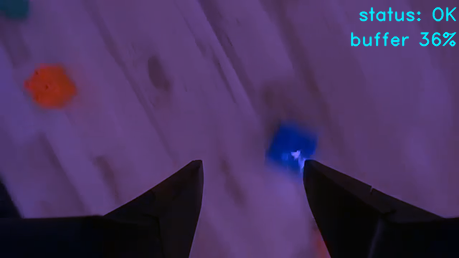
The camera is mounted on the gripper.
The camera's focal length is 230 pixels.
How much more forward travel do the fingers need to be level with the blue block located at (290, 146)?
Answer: 2.6 inches
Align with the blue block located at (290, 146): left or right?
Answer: right
